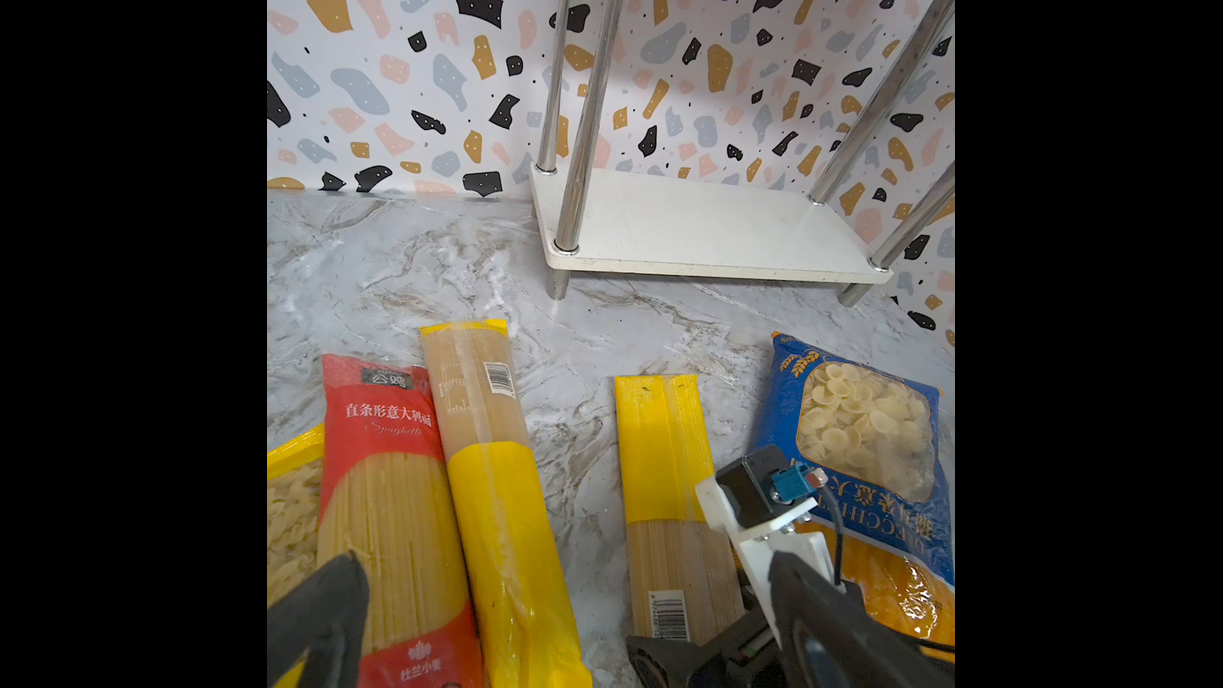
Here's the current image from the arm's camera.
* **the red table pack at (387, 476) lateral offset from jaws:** Left: 12 cm.
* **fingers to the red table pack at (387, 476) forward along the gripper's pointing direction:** 13 cm.
